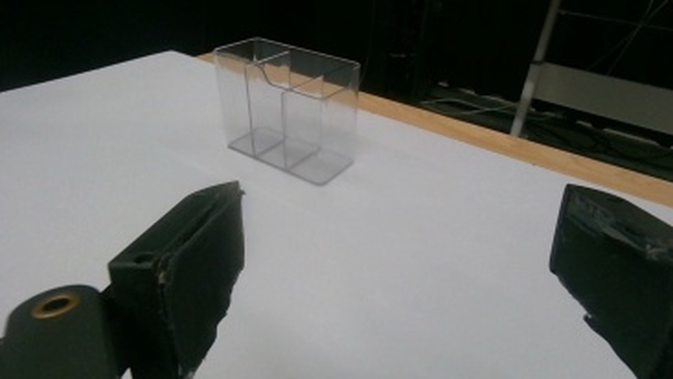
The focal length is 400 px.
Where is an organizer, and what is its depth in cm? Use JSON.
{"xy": [291, 107], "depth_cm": 34.1}
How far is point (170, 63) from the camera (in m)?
0.620
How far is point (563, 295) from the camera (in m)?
0.278
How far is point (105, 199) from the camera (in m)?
0.338
